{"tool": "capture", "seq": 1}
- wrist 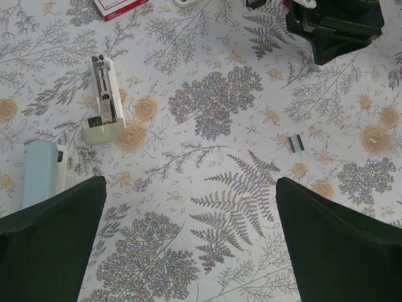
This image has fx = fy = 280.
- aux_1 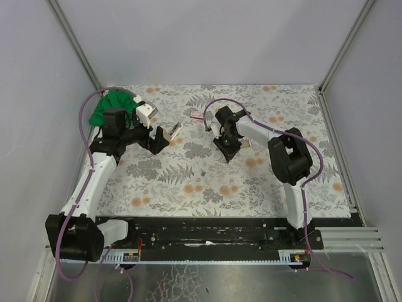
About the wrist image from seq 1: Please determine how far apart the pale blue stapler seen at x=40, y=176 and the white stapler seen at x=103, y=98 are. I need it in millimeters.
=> 114
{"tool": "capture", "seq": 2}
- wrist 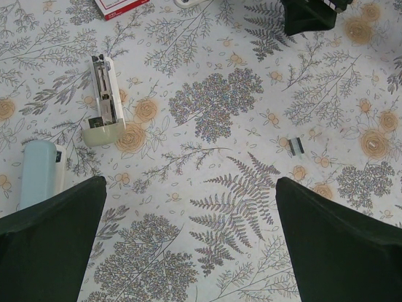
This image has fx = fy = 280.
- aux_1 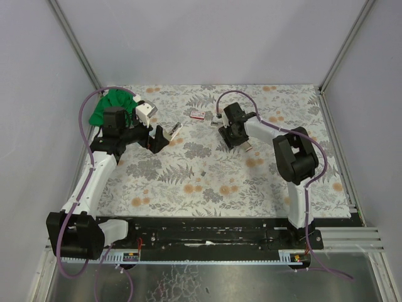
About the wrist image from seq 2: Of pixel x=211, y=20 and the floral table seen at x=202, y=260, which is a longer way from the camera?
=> pixel x=211, y=20
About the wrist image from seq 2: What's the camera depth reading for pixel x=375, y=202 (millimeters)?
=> 369
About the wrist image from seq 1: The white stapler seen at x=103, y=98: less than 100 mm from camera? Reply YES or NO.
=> NO.
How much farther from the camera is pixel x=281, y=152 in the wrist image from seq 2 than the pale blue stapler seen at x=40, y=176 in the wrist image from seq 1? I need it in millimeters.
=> 52
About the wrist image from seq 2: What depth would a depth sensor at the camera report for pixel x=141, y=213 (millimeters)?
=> 337
